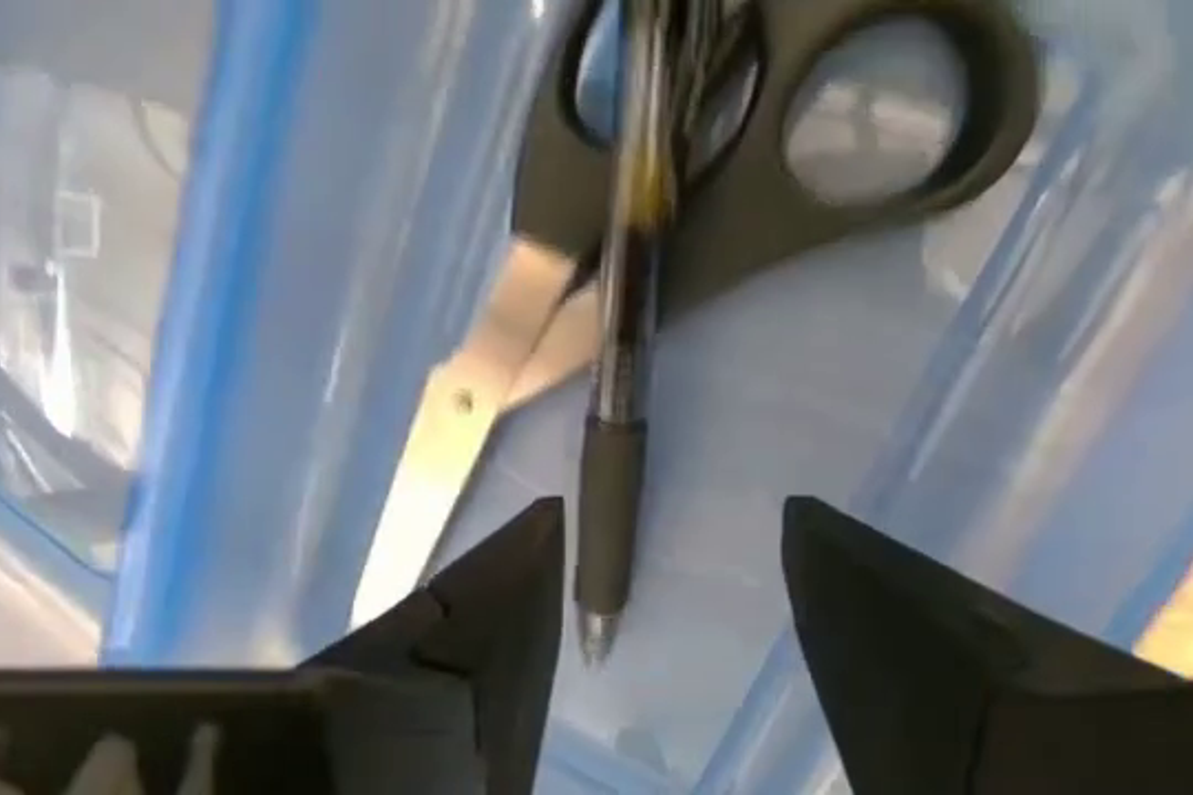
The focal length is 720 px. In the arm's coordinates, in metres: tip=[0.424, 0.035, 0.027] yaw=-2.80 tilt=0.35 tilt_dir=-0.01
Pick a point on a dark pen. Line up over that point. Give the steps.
Dark pen: at (619, 378)
Going straight down, the gripper lands at: (707, 467)
Error right in the picture ≈ -0.014 m
Error up in the picture ≈ 0.019 m
Picture right, in the arm's axes = (cos(yaw), sin(yaw)) = (cos(-2.80), sin(-2.80)) = (-0.942, -0.335)
Picture up, in the arm's axes = (-sin(yaw), cos(yaw)) = (0.335, -0.942)
Move = error right * picture right + error up * picture up = -0.014 * (-0.942, -0.335) + 0.019 * (0.335, -0.942) = (0.020, -0.013) m
Goal = tip + move = (0.424, 0.035) + (0.020, -0.013) = (0.444, 0.022) m
Length of the move = sqrt(0.020^2 + (-0.013)^2) = 0.024 m
Already lined up (within 0.02 m)? 0.024 >= 0.02, so no
